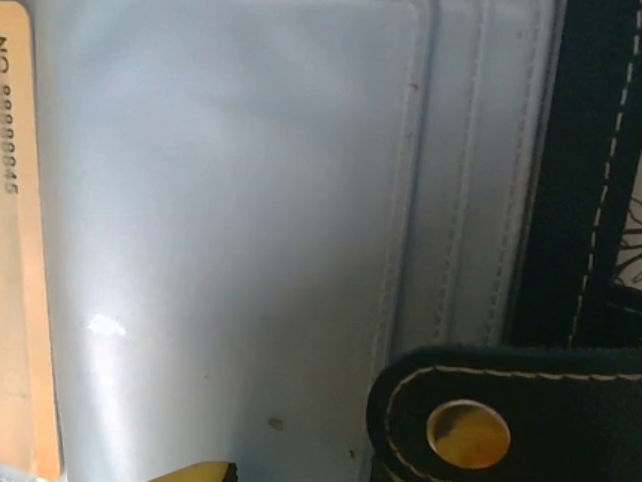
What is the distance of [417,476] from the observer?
0.225 ft

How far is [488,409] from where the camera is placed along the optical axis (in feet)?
0.208

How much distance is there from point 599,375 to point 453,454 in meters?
0.018

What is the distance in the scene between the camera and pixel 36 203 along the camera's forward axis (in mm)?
93

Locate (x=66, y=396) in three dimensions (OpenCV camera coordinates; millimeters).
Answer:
(-45, 28, 100)

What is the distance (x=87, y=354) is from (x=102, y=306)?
10 millimetres

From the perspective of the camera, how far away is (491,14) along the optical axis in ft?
0.228

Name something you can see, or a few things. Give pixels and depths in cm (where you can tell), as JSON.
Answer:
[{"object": "snap strap", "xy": [560, 412], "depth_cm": 6.2}, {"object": "clear sleeves", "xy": [235, 205]}]

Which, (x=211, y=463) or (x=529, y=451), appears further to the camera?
(x=211, y=463)

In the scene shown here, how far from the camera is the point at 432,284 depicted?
79 millimetres

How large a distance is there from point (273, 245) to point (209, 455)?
0.123 ft

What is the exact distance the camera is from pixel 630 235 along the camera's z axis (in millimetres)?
80

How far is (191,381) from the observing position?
9.0cm

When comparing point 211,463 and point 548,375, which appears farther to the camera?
point 211,463

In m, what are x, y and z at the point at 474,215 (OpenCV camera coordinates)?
(0.019, -0.003, 0.075)

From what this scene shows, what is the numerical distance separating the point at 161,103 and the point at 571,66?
5.2 cm

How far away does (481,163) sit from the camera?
0.241 ft
